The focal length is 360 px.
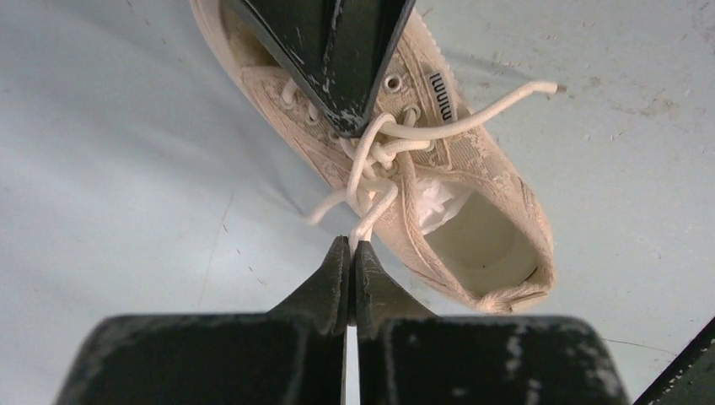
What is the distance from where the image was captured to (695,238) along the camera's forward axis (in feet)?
0.70

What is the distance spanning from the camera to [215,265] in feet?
0.88

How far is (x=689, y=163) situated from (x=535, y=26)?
0.12m

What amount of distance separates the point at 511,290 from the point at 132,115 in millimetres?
262

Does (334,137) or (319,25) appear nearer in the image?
(319,25)

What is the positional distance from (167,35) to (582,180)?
276mm

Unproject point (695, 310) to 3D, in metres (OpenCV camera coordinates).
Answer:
(0.209, 0.067, 0.224)

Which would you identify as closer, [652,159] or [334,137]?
[334,137]

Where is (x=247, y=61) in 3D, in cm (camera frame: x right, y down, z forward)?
(-5.7, -7.2, 18.3)

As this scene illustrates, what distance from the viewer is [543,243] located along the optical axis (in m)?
0.16

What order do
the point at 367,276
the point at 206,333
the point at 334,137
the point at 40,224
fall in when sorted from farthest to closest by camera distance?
the point at 40,224
the point at 334,137
the point at 367,276
the point at 206,333

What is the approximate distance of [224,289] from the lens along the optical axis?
0.897 feet

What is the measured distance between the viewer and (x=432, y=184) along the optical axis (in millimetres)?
169

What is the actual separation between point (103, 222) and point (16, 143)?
8.6cm

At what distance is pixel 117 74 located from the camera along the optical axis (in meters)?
0.24

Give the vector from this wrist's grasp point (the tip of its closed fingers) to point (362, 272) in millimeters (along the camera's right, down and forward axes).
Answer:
(3, 2, -44)

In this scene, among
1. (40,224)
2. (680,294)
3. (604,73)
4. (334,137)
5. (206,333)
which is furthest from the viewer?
(40,224)

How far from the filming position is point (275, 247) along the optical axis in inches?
10.17

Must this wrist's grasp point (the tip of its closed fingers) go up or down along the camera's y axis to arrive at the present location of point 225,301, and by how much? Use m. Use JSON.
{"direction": "down", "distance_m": 0.057}

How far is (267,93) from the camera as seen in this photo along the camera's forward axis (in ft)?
0.59

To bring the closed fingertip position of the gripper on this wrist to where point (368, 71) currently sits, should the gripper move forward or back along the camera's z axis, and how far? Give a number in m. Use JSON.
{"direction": "back", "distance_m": 0.018}

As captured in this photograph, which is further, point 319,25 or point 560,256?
point 560,256

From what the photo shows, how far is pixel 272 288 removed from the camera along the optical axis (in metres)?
0.27

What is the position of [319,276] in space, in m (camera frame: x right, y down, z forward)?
(-0.011, 0.020, 0.101)

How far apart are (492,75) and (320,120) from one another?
0.350 ft

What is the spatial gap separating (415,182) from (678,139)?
0.16 meters

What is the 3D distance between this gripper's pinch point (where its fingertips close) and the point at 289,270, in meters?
0.12
